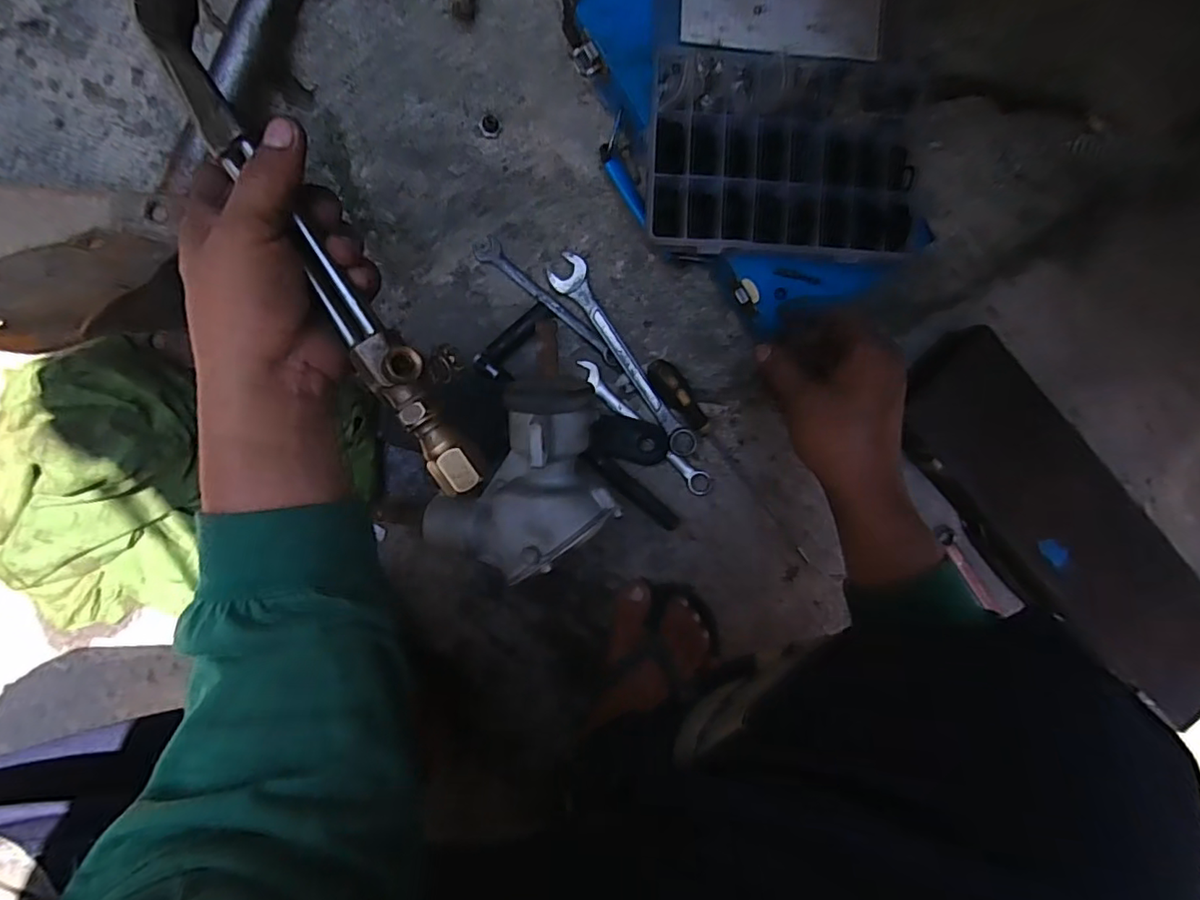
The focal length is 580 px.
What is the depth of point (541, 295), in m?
0.507
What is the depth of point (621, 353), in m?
0.505
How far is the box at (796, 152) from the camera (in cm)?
41.5
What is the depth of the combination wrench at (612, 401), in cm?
51.9
